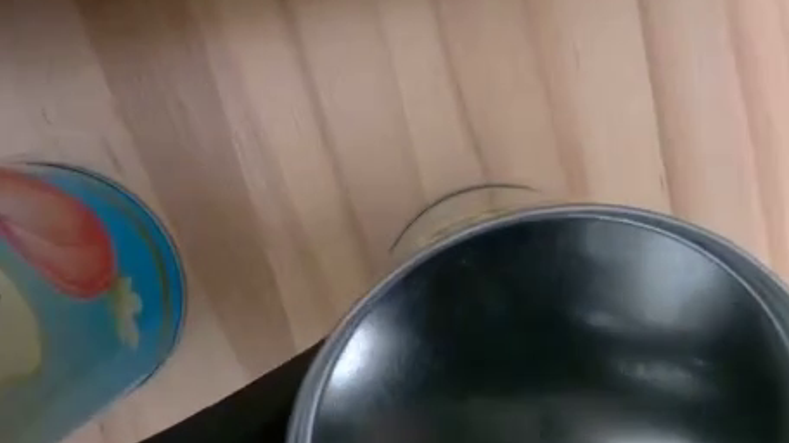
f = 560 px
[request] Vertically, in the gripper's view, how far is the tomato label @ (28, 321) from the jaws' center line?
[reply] Up 0.014 meters.
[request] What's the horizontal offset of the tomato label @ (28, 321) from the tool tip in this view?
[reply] Left 0.085 meters.
